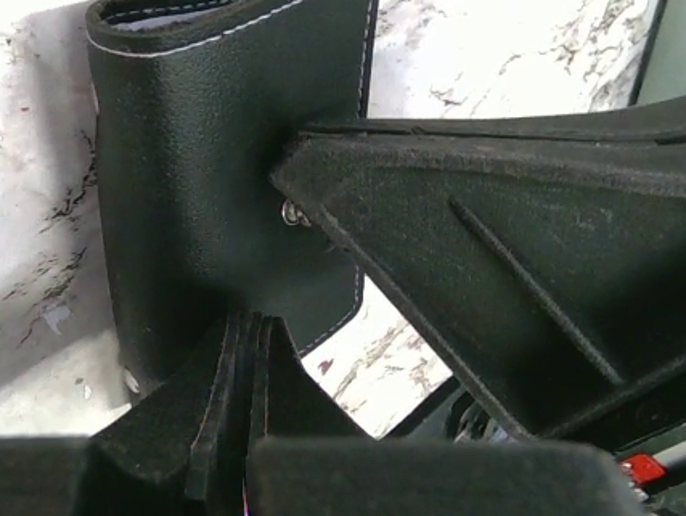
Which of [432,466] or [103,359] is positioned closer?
[432,466]

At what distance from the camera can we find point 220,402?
90 mm

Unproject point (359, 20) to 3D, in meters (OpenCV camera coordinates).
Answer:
(0.003, -0.050, 0.131)

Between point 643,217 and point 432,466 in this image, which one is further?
point 643,217

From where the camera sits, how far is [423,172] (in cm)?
12.3

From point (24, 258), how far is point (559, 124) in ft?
0.366

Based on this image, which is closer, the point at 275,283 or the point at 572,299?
the point at 572,299

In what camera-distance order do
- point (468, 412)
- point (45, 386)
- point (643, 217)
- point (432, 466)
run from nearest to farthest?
point (432, 466) < point (643, 217) < point (45, 386) < point (468, 412)

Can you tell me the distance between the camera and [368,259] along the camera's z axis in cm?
13.2

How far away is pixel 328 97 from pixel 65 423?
3.97 inches

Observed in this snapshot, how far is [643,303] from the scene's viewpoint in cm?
12.5

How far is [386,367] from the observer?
30.1 cm

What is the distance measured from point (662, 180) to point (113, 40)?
9.4 cm

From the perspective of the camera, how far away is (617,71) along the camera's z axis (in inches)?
14.47

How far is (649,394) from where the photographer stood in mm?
127

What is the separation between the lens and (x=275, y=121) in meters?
0.126

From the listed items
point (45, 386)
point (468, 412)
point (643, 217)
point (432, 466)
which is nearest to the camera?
point (432, 466)

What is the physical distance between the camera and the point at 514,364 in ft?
0.439

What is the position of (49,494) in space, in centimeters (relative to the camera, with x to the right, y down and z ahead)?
(-1.5, 1.2, 3.1)

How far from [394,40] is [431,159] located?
79 millimetres

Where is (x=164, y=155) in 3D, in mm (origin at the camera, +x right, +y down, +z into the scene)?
(-32, -18, 109)

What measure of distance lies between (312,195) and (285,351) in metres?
0.033
